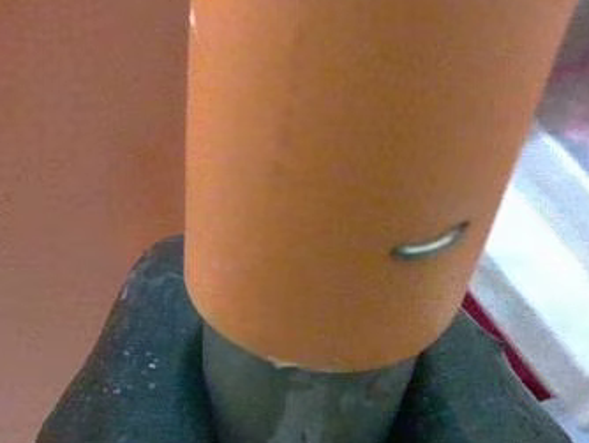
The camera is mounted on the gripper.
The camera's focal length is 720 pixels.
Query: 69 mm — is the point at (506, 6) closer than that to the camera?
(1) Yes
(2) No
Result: (1)
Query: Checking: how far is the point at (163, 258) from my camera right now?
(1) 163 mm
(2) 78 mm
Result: (2)
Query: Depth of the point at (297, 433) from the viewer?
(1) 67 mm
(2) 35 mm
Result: (1)
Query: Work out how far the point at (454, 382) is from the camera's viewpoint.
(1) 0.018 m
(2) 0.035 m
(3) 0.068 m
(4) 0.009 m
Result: (3)
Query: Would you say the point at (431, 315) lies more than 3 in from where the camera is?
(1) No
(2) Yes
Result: (1)
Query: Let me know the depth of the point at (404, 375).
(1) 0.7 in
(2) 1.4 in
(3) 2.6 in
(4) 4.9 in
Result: (3)
